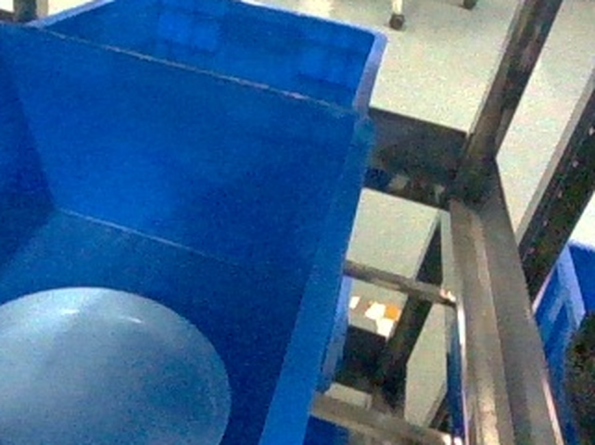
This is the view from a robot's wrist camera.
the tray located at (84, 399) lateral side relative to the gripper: left
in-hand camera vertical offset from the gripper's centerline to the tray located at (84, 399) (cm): down: 32
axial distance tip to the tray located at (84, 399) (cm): 27
